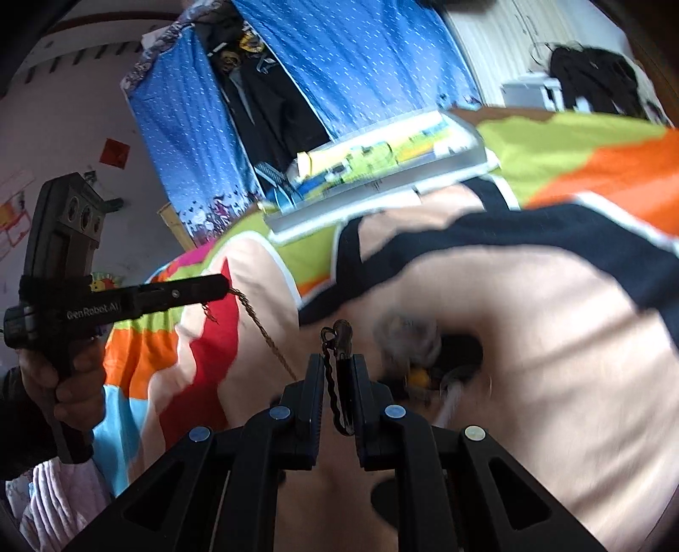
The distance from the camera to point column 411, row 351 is 21.0 cm.
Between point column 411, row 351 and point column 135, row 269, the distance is 252.5 cm.
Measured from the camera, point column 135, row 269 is 185.9 cm away.
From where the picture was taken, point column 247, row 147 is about 100.7 cm away.
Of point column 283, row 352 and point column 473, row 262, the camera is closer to point column 473, row 262.
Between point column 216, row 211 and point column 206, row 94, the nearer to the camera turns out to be point column 206, row 94.
